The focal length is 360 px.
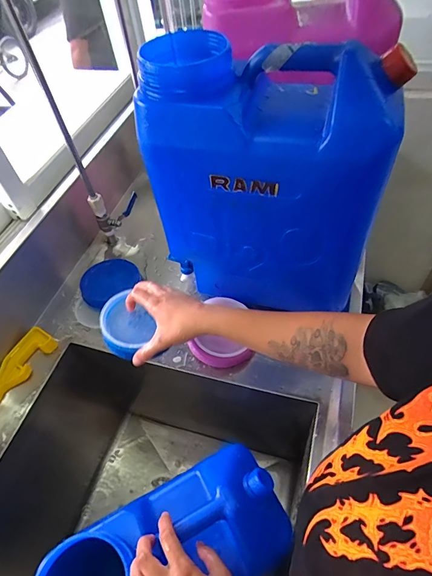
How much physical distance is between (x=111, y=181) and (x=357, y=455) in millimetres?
863

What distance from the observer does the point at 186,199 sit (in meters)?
0.51

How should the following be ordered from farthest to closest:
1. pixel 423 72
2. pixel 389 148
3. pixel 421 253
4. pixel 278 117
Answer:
1. pixel 421 253
2. pixel 423 72
3. pixel 278 117
4. pixel 389 148

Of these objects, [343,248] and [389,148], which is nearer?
[389,148]

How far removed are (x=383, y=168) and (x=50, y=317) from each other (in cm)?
62.9

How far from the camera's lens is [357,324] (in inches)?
17.29

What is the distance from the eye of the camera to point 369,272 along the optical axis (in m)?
1.35

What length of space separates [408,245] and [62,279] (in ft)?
3.52

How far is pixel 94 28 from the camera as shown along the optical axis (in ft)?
5.04

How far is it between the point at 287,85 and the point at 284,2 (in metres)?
0.22

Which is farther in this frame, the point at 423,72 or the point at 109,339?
the point at 423,72

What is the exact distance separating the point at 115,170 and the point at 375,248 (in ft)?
2.87

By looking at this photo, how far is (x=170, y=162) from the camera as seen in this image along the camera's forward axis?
47.0cm

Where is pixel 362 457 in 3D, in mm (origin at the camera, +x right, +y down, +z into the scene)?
(143, 166, 358)

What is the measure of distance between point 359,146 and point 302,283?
23.7 centimetres

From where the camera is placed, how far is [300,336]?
1.516 feet

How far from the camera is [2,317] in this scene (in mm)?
669

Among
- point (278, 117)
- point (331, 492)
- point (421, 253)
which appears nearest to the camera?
point (331, 492)

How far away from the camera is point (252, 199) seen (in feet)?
1.55

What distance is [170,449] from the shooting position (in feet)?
2.94

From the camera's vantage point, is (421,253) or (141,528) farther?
(421,253)

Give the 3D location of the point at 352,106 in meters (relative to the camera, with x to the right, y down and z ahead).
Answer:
(0.141, -0.187, 0.376)

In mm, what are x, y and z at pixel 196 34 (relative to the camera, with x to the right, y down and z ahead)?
(-24, -323, 465)
